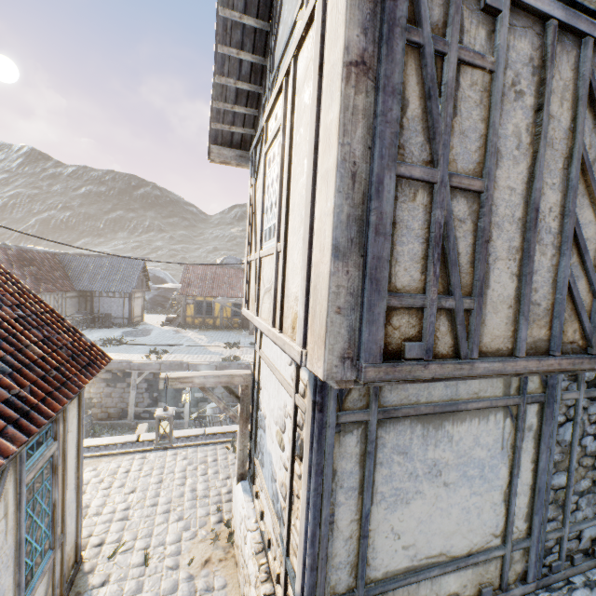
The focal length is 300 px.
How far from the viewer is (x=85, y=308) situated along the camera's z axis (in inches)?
1001

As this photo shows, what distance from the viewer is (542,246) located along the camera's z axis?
8.42ft

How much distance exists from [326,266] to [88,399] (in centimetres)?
1780

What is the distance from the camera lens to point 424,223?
217cm

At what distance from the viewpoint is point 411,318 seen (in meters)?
2.19

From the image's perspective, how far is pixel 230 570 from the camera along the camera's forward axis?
478 centimetres

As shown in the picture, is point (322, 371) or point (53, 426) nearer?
point (322, 371)

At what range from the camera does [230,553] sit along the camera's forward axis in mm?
5070

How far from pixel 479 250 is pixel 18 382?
16.1 feet

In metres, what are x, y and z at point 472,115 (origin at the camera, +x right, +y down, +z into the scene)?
(1.31, -1.37, 2.24)

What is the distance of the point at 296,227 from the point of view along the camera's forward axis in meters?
2.75

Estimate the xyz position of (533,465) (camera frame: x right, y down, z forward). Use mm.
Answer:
(2850, 2026, 3611)

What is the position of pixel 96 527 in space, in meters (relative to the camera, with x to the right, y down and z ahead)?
(-3.68, 4.19, 5.43)

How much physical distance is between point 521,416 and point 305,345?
2896 millimetres

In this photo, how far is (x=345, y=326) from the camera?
2.07 meters

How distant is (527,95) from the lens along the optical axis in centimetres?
239

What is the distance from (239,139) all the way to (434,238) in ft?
16.2

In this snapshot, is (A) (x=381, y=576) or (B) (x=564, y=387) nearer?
(A) (x=381, y=576)

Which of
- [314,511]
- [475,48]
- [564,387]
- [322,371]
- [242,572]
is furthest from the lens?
[242,572]

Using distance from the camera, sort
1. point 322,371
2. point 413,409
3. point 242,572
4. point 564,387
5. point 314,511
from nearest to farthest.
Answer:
point 322,371 < point 314,511 < point 413,409 < point 564,387 < point 242,572

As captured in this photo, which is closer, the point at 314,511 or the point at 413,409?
the point at 314,511

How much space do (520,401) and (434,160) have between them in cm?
296

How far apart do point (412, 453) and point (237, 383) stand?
3.13m
